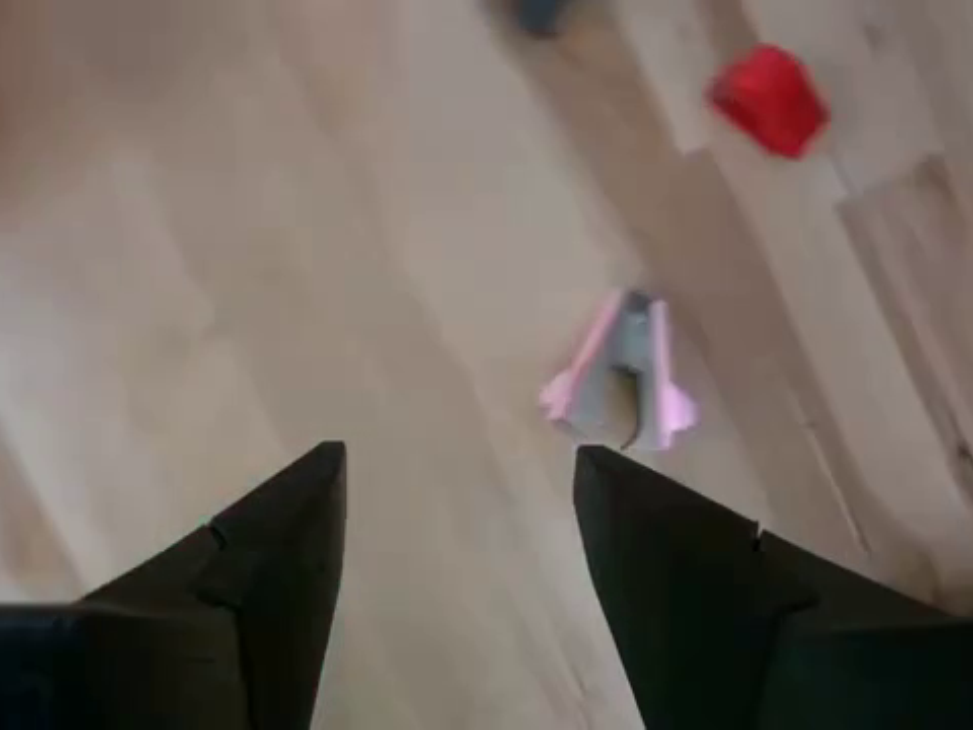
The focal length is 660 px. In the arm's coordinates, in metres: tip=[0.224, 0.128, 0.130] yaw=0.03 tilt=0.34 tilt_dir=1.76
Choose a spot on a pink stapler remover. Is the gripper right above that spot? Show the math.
Pink stapler remover: pixel (623, 376)
Going straight down, the gripper lands at: (464, 417)
Error right in the picture ≈ 0.059 m
Error up in the picture ≈ 0.015 m
Picture right, in the arm's axes = (cos(yaw), sin(yaw)) = (cos(0.03), sin(0.03)) = (1.000, 0.030)
Picture up, in the arm's axes = (-sin(yaw), cos(yaw)) = (-0.030, 1.000)
Move = error right × picture right + error up × picture up = 0.059 × (1.000, 0.030) + 0.015 × (-0.030, 1.000) = (0.059, 0.017) m
Target = tip + move = (0.224, 0.128) + (0.059, 0.017) = (0.283, 0.145) m
Length of the move = √(0.059² + 0.017²) = 0.061 m
Lined up (within 0.02 m)? 0.061 ≥ 0.02, so no
